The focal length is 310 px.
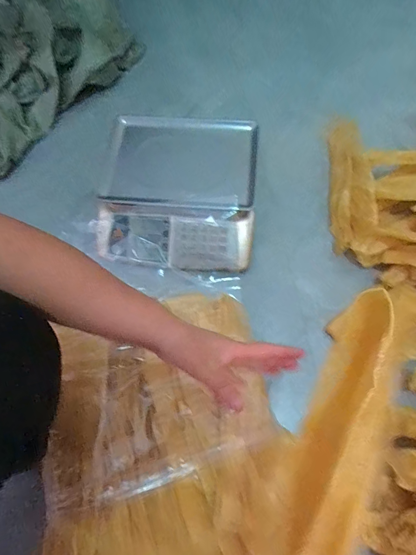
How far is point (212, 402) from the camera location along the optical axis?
1.548 feet

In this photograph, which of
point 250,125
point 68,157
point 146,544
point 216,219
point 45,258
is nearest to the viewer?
point 45,258

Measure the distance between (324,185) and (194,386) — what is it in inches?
22.65

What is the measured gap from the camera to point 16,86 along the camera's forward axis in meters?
0.813

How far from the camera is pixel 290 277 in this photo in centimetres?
68.3

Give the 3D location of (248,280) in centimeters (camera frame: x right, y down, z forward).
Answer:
(9.1, 0.6, 68.1)

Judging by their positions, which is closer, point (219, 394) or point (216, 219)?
point (219, 394)

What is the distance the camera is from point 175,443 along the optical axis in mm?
435

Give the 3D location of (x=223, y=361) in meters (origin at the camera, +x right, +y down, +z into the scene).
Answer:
(0.016, 0.088, 0.323)

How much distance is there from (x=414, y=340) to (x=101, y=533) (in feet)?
1.846

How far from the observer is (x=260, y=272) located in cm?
68.3

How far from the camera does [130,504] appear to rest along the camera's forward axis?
0.403 m

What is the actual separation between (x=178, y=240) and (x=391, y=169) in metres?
0.487

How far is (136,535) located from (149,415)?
14.2 cm

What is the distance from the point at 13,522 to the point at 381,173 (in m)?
0.939

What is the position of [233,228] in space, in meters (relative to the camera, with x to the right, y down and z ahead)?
(0.052, -0.103, 0.645)

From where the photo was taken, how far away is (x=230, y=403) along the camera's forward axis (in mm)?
470

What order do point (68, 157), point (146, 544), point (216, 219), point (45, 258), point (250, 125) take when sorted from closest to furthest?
1. point (45, 258)
2. point (146, 544)
3. point (216, 219)
4. point (250, 125)
5. point (68, 157)

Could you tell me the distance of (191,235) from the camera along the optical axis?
655 mm

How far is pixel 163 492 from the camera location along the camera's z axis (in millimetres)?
412

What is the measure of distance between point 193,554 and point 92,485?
160 mm

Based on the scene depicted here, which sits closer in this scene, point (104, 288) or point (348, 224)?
point (104, 288)

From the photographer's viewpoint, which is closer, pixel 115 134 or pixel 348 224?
pixel 348 224
